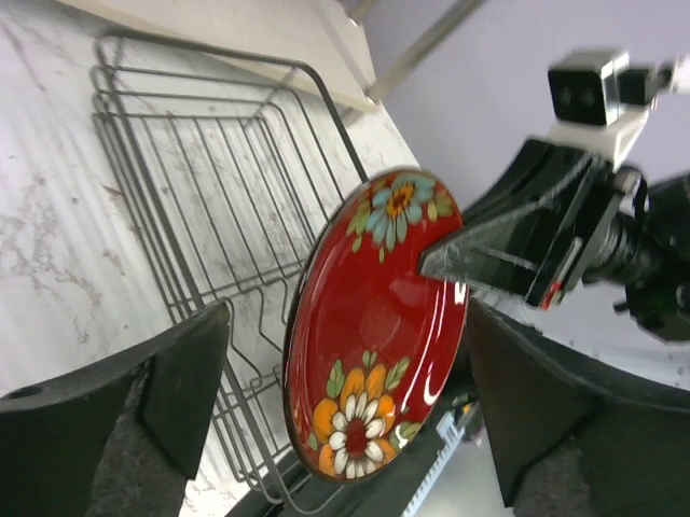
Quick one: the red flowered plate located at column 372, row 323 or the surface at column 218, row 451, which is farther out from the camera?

the surface at column 218, row 451

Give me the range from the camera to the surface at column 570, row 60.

260 millimeters

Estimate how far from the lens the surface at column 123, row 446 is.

80 millimeters

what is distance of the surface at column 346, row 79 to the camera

612 millimeters

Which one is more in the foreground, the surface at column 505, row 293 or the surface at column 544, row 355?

the surface at column 544, row 355

